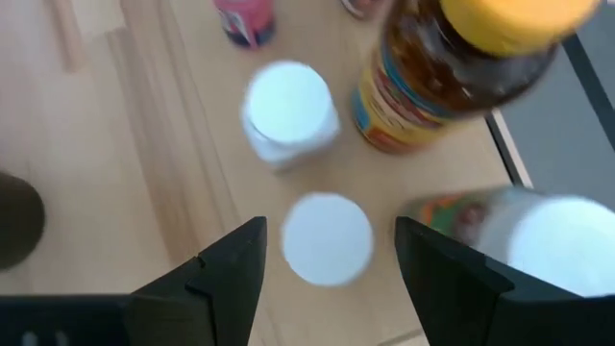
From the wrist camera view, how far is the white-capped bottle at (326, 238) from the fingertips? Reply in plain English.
The gap from the gripper tips to the white-capped bottle at (326, 238) is around 2 inches.
